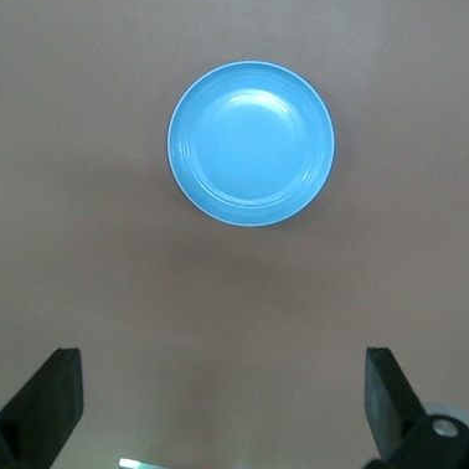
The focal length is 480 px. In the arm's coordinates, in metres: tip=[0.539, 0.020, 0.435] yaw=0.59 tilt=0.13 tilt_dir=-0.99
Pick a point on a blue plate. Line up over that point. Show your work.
Blue plate: pixel (250, 127)
Where the gripper would land: (247, 151)
Error right in the picture: about 0.004 m
Error up in the picture: about 0.029 m
Picture right, in the arm's axes = (cos(yaw), sin(yaw)) = (cos(0.59), sin(0.59)) = (0.831, 0.556)
Picture up, in the arm's axes = (-sin(yaw), cos(yaw)) = (-0.556, 0.831)
Move = error right * picture right + error up * picture up = 0.004 * (0.831, 0.556) + 0.029 * (-0.556, 0.831) = (-0.013, 0.026) m
Target = tip + move = (0.539, 0.020) + (-0.013, 0.026) = (0.526, 0.046) m
Distance to move = sqrt((-0.013)^2 + 0.026^2) = 0.029 m
Lined up before moving (within 0.02 m)? 0.029 >= 0.02, so no
